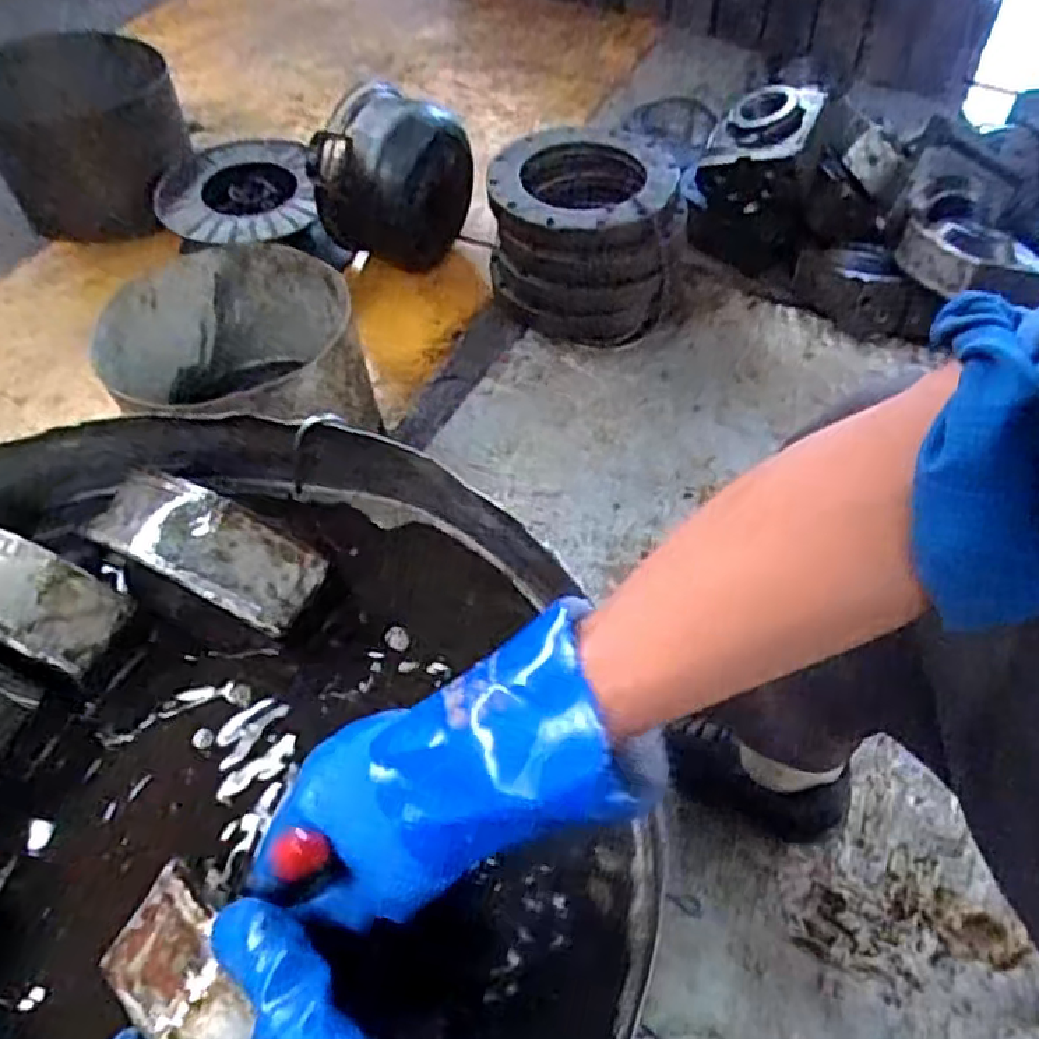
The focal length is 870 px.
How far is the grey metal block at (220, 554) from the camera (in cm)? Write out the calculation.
Edges: (113, 495), (313, 602)
Physical size ≈ 14.1 cm
Size in the image = √((313 - 113)² + (602 - 495)²) = 227 px
Distance from the camera = focal length · physical size / size in the image = 870 · 14.1 / 227 = 54.0 cm
